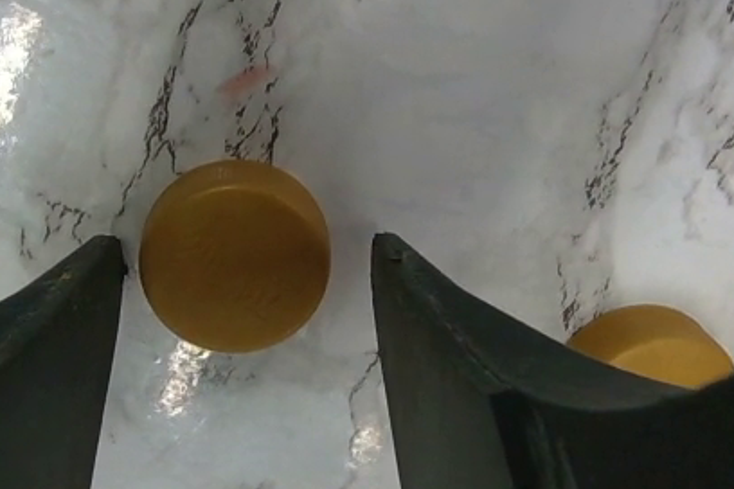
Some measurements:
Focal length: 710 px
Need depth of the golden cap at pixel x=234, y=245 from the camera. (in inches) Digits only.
5.5
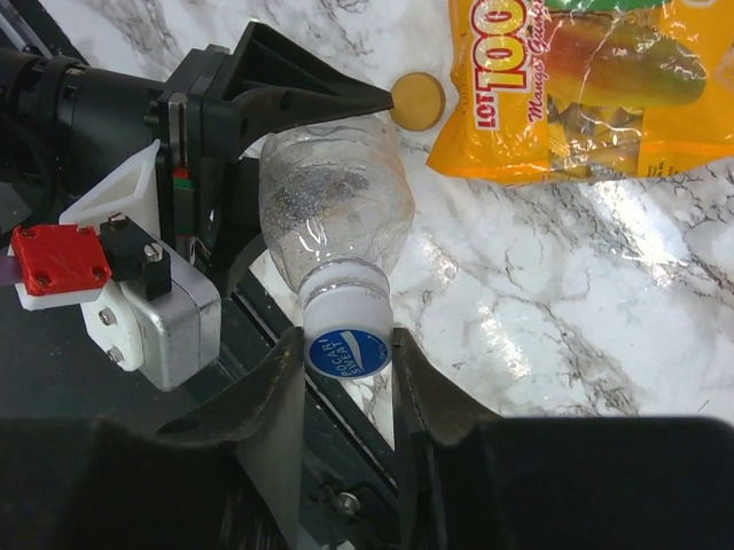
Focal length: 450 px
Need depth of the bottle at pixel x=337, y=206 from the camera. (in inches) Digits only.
7.2
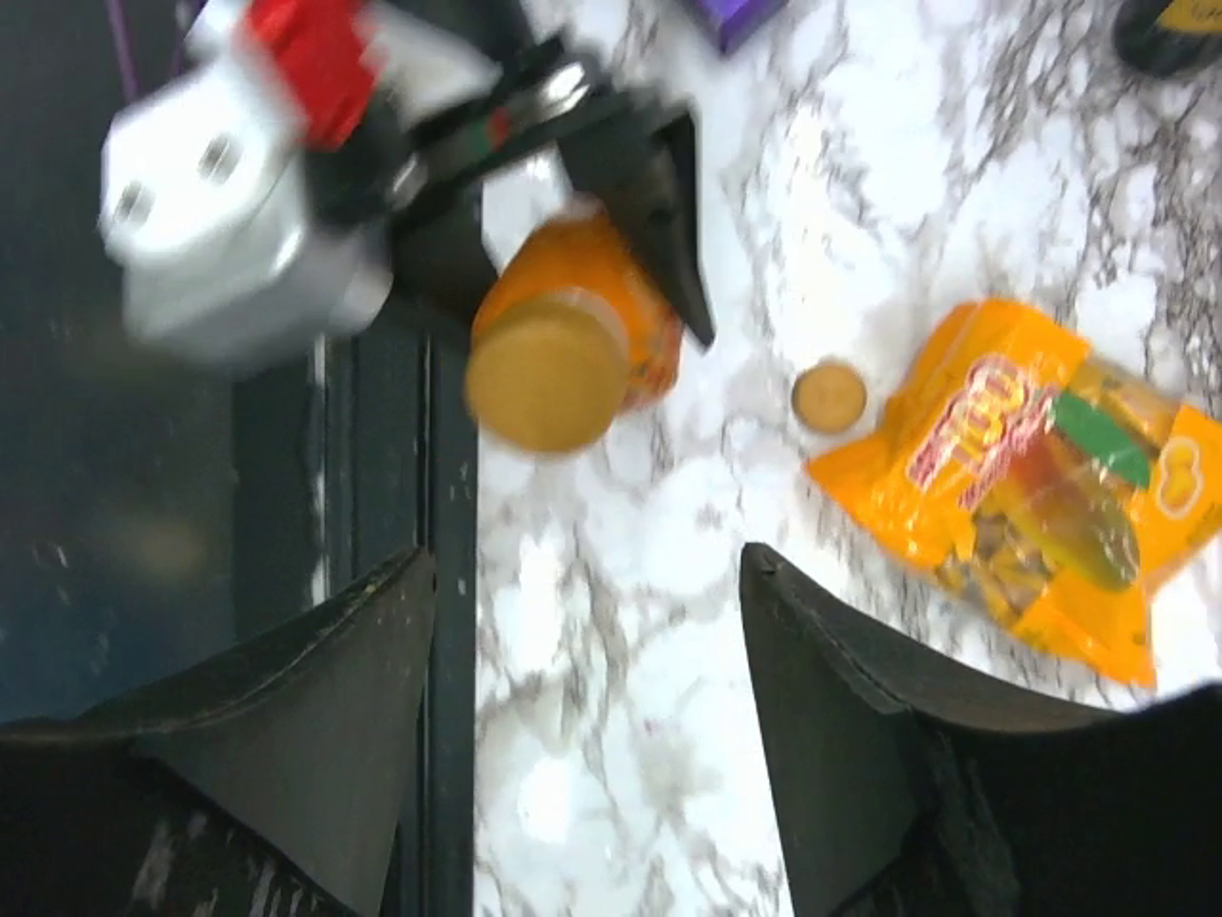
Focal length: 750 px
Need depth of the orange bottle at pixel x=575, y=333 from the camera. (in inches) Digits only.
7.2
